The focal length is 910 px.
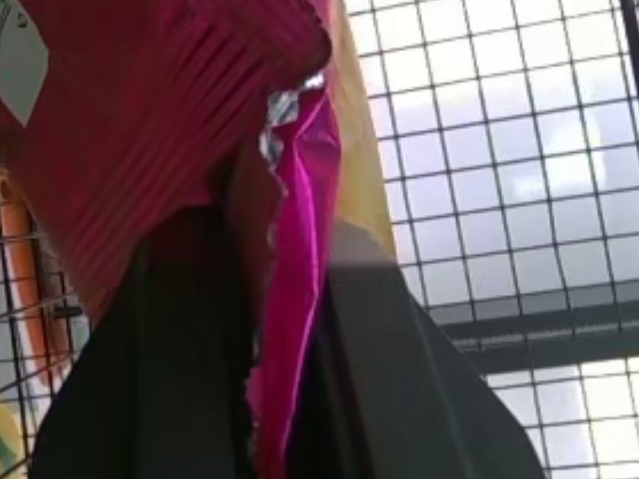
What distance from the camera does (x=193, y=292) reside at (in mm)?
73

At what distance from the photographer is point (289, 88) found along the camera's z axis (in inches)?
3.16

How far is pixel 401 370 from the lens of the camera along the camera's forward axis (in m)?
0.07

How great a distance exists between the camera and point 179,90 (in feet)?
0.30

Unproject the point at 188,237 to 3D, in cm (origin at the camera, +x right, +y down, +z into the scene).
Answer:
(-1.2, 0.0, 8.2)

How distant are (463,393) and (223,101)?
0.04 m

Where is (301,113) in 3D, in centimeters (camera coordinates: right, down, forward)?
(-0.2, -1.1, 7.9)

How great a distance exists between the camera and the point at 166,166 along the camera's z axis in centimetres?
9.5

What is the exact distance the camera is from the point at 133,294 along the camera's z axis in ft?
0.24

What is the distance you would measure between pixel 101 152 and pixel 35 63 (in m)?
0.02

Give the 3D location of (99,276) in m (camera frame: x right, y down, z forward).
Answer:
(-0.027, 0.005, 0.112)

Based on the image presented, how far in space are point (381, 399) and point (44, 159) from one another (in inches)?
2.71

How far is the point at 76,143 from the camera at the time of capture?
0.359 ft

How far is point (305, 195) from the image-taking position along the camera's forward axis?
0.07 metres

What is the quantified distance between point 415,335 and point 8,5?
0.262 ft

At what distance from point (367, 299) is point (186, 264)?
0.02 meters

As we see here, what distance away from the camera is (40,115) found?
0.12m
